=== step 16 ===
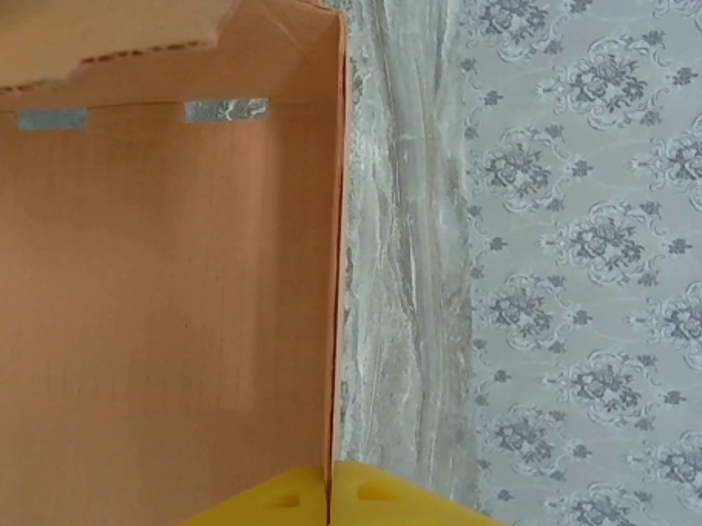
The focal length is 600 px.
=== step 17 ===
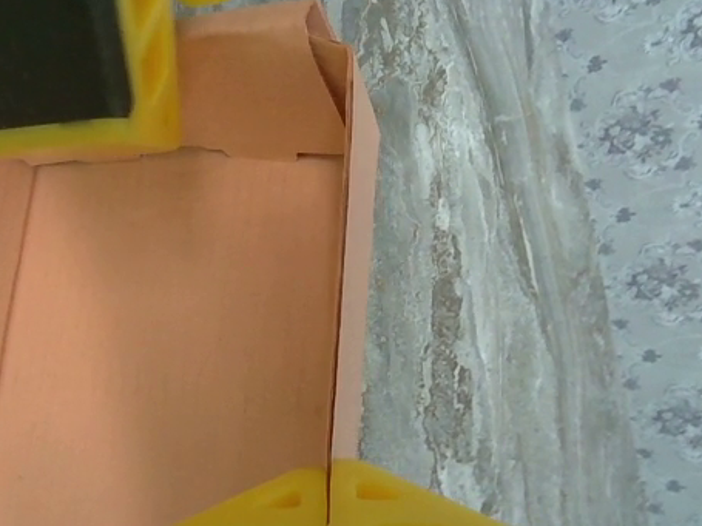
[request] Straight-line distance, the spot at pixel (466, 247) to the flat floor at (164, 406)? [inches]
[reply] approx 8.9 in
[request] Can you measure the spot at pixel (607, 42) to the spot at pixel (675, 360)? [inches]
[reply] Around 9.8 in, point to point.
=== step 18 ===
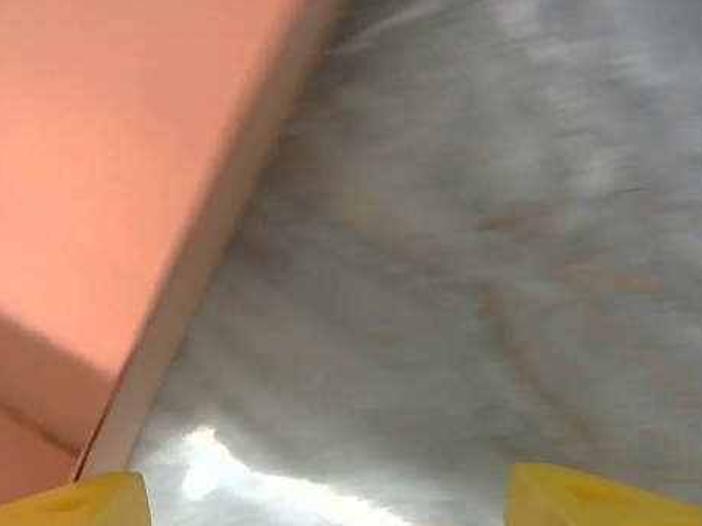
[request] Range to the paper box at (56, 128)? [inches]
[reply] That's 4.8 in.
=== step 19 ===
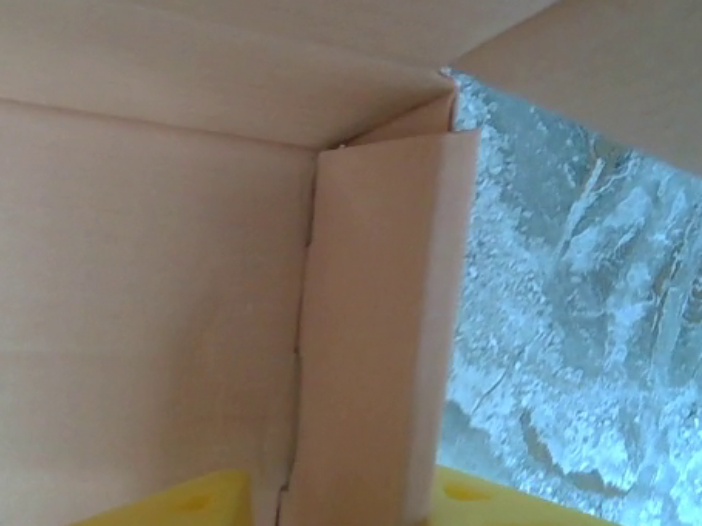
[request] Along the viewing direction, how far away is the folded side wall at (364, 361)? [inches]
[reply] 3.4 in from the camera.
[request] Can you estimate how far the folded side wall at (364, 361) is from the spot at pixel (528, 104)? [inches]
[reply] About 2.7 in, straight-line.
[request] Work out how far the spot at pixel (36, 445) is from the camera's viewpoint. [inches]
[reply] Close to 3.7 in.
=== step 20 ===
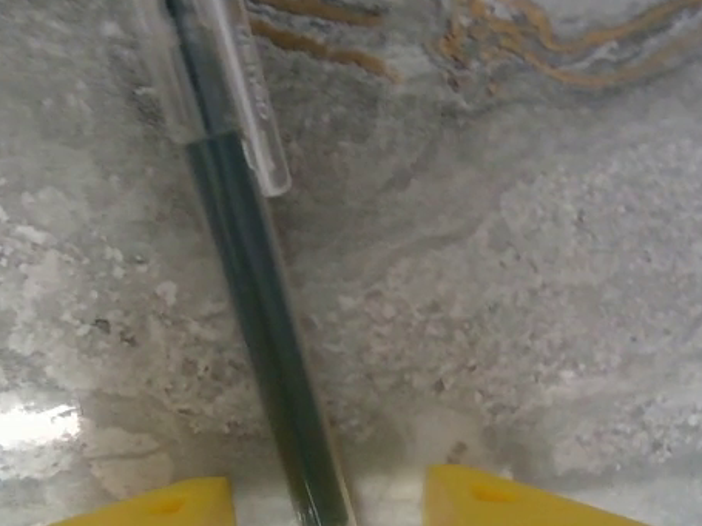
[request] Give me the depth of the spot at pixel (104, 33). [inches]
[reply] Approximately 2.7 in.
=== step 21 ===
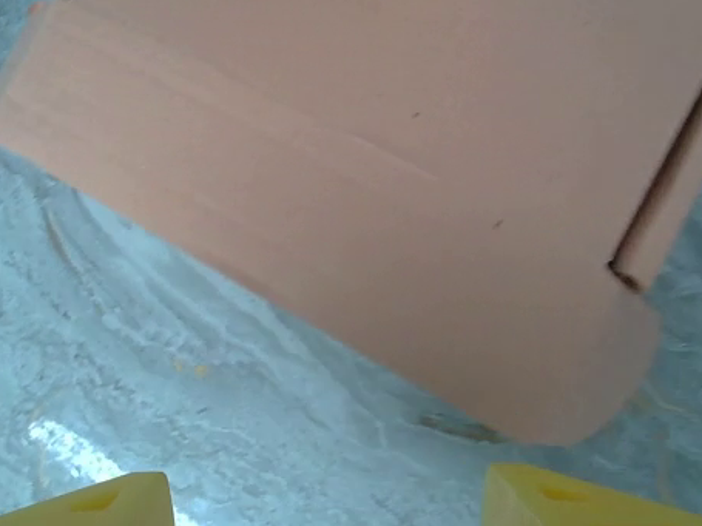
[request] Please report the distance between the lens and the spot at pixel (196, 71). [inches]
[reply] About 5.4 in from the camera.
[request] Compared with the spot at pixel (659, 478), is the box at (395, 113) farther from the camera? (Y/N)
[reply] N
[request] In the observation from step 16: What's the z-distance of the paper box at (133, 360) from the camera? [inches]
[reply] It's about 5.3 in away.
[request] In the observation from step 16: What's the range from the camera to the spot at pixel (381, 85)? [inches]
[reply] That's 13.7 in.
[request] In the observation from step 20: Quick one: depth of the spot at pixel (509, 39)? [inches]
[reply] That's 3.0 in.
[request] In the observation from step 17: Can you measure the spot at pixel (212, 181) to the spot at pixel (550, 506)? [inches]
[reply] It comes to 13.0 in.
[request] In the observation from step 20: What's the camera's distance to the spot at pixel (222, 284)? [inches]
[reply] That's 3.2 in.
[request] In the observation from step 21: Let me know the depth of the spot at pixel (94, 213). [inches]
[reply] Depth: 7.4 in.
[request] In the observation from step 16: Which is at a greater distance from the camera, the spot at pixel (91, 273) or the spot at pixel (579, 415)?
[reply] I think the spot at pixel (579, 415).
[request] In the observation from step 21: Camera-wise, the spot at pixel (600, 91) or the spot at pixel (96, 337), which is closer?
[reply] That's the spot at pixel (600, 91).
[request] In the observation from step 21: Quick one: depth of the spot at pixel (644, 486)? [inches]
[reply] It's about 6.2 in away.
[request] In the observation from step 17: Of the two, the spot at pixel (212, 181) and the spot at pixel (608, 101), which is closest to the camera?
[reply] Should be the spot at pixel (212, 181).
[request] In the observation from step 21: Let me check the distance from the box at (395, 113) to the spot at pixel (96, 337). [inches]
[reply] approx 4.6 in
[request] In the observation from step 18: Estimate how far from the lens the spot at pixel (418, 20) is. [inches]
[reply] About 4.4 in.
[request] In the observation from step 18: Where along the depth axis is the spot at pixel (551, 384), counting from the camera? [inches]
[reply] Maybe 4.4 in.
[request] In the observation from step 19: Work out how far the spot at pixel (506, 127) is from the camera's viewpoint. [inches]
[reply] Estimated at 4.8 in.
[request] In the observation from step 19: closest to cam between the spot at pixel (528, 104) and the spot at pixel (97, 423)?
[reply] Closer: the spot at pixel (97, 423)
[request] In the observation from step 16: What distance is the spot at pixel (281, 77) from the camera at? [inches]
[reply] Approximately 4.7 in.
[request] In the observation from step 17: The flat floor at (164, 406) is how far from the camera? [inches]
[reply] I'd estimate 5.4 in.
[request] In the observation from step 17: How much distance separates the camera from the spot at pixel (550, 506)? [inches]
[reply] Roughly 14.9 in from the viewpoint.
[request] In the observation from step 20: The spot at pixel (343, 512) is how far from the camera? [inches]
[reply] 3.5 in or so.
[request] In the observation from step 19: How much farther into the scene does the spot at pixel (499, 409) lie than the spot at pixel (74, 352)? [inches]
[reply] Roughly 1.4 in.
